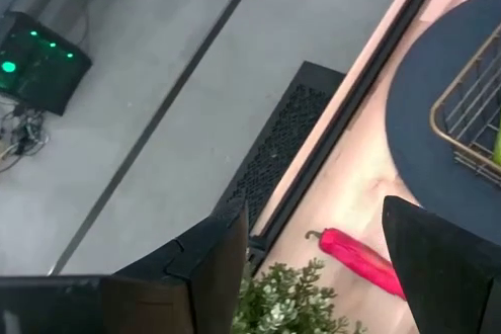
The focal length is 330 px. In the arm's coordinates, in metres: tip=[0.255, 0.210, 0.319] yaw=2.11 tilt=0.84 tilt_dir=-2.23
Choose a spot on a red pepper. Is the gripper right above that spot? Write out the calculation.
Red pepper: at (362, 261)
Where the gripper would land: (398, 275)
Gap right in the image ≈ -0.037 m
Gap up in the image ≈ 0.015 m
Image right, in the arm's axes = (cos(yaw), sin(yaw)) = (cos(2.11), sin(2.11)) = (-0.513, 0.858)
Image up, in the arm's axes = (-sin(yaw), cos(yaw)) = (-0.858, -0.513)
Move = gap right × image right + gap up × image up = -0.037 × (-0.513, 0.858) + 0.015 × (-0.858, -0.513) = (0.006, -0.039) m
New position = tip + move = (0.255, 0.210) + (0.006, -0.039) = (0.261, 0.171) m
Distance to move = √(0.006² + (-0.039)²) = 0.039 m
Lined up (within 0.02 m)? 0.039 ≥ 0.02, so no
